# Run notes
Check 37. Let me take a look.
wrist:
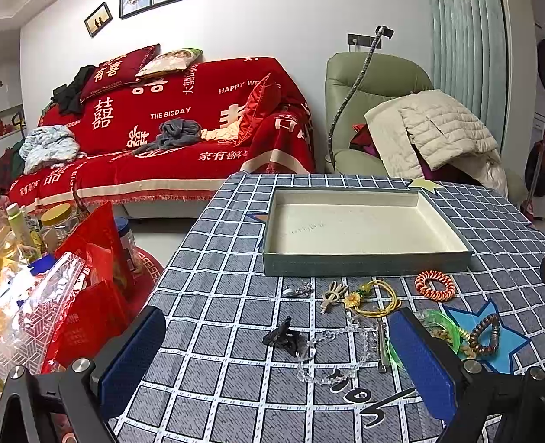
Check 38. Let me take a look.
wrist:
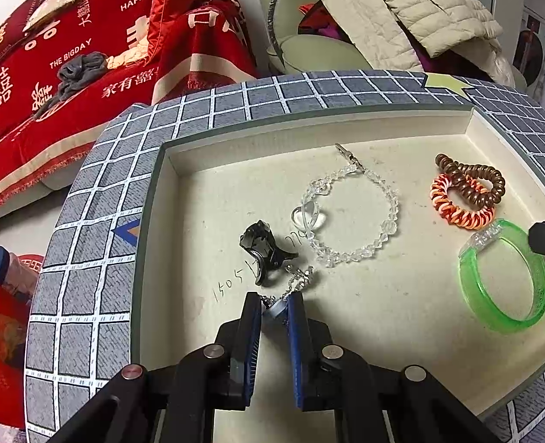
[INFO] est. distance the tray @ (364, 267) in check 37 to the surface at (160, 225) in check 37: 1.48 m.
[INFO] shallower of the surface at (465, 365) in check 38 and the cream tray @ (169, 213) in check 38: The surface at (465, 365) in check 38.
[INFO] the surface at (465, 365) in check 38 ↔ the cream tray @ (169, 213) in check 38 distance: 0.20 m.
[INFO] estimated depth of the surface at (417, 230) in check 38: 0.15 m.
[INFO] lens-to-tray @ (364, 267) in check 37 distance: 0.31 m.
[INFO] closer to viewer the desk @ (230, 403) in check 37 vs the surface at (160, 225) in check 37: The desk @ (230, 403) in check 37.
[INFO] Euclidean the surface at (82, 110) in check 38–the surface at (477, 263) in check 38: 1.10 m.
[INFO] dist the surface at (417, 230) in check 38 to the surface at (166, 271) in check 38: 0.15 m.
